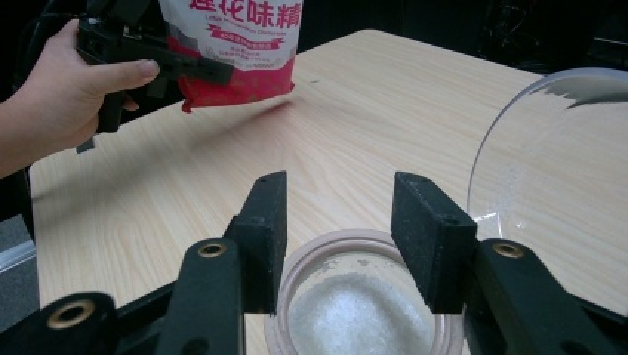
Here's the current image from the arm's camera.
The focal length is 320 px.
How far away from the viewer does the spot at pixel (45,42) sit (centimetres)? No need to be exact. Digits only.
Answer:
28
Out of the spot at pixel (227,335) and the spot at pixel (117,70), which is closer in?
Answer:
spot at pixel (227,335)
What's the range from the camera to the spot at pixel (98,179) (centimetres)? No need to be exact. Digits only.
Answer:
37
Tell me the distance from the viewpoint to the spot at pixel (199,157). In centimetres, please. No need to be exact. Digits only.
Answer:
38
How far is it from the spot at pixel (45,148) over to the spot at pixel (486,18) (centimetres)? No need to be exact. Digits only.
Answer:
162
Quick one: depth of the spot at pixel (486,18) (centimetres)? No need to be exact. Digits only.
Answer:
138
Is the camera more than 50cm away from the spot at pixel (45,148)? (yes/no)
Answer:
no
